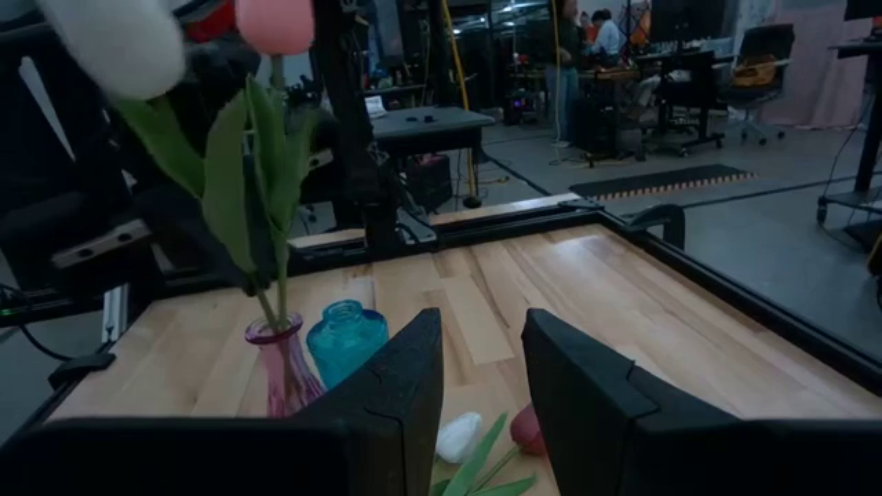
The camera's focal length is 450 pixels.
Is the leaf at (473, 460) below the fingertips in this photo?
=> Yes
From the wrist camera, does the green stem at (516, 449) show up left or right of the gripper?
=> Right
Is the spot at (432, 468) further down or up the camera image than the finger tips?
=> Down
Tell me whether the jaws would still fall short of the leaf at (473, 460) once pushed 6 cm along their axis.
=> Yes
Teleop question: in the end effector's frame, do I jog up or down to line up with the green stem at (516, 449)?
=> Down
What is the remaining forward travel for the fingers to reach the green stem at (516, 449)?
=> 16.9 cm
